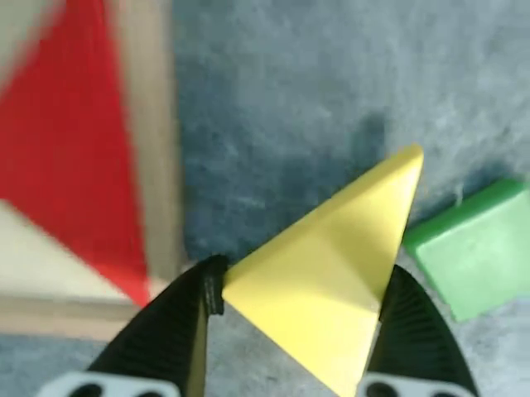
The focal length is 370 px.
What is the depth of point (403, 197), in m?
0.09
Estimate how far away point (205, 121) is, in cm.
10.5
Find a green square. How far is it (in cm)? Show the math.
Pixel: (467, 256)
Edge pixels: (457, 201), (508, 301)
Size in pixels = sqrt((508 - 457)**2 + (301 - 201)**2) = 112 px
Physical size ~ 3.3 cm
Depth = focal length * physical size / size in pixels = 370 * 3.3 / 112 = 10.9 cm
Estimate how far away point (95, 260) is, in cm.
11.6
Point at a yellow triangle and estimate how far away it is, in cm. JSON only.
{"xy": [328, 273], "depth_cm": 10.5}
